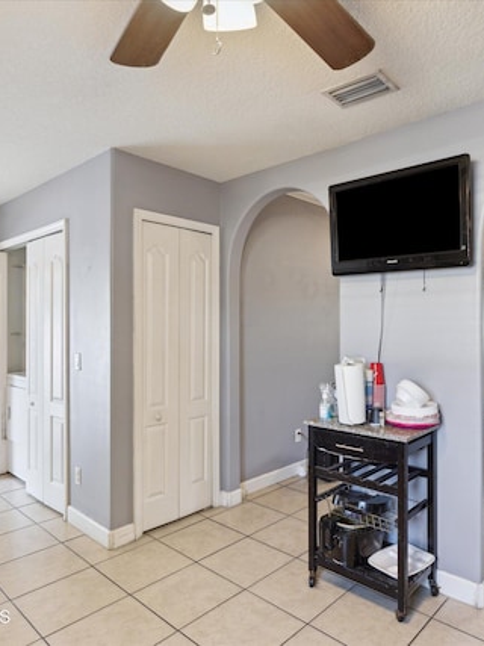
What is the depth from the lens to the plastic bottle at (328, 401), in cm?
257.4
